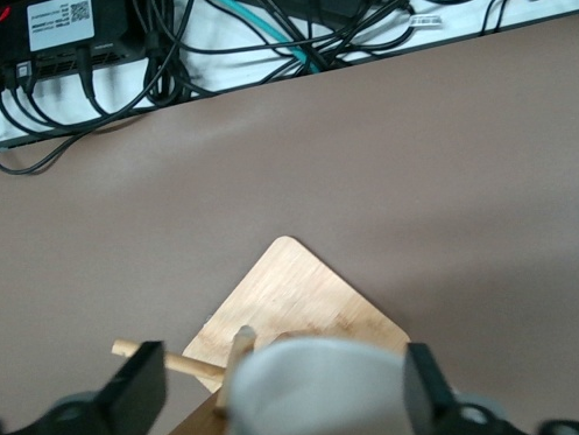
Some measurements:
Depth of pixel (5, 418) from the viewer?
(a) 192.9 cm
(b) 48.0 cm
(c) 24.0 cm
(d) 96.3 cm
b
Hey, which is nearer the camera, pixel (433, 394) or pixel (325, 112)?
(a) pixel (433, 394)
(b) pixel (325, 112)
a
Need the closer of pixel (9, 303) and pixel (555, 63) to the camera.
(a) pixel (9, 303)
(b) pixel (555, 63)
b
